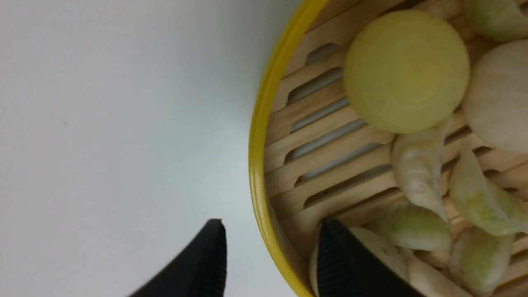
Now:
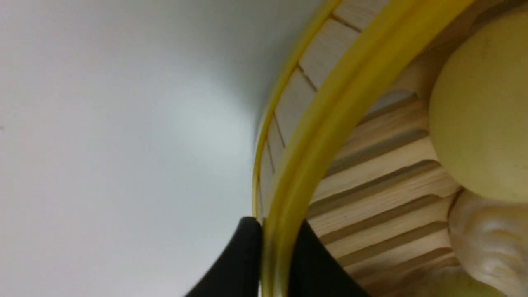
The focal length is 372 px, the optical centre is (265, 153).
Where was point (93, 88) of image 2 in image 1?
[131, 93]
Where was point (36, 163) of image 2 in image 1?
[85, 146]
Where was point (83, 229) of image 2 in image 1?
[109, 201]
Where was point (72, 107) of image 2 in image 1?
[115, 106]
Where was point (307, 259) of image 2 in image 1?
on the gripper
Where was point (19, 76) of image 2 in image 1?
[85, 83]
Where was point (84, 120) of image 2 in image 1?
[122, 115]
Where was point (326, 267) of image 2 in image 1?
on the gripper
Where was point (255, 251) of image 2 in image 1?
on the gripper
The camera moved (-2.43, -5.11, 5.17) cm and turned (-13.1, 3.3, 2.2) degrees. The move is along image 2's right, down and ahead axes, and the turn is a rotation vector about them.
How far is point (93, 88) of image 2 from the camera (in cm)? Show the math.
Match in image 1: (131, 93)
Lens distortion: small
Without the rotation = (131, 93) rotated by (13.1, -3.3, -2.2) degrees = (92, 4)
Disparity in y = 4 − 88 = -84 px
Pixels from centre = 4 − 153 = -149 px
Depth = (focal length × move down − pixels from centre × move ahead) ÷ disparity = (372 × (-5.11) − (-149) × 5.17) ÷ (-84) = (-1900.92 − (-770.33)) ÷ (-84) = -1130.59 ÷ (-84) = 13.5 cm
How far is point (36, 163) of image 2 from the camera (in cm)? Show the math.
Match in image 1: (85, 146)
Lens distortion: small
Without the rotation = (85, 146) rotated by (13.1, -3.3, -2.2) degrees = (50, 65)
Disparity in y = 65 − 163 = -98 px
Pixels from centre = 65 − 153 = -88 px
Depth = (focal length × move down − pixels from centre × move ahead) ÷ disparity = (372 × (-5.11) − (-88) × 5.17) ÷ (-98) = (-1900.92 − (-454.96)) ÷ (-98) = -1445.96 ÷ (-98) = 14.8 cm
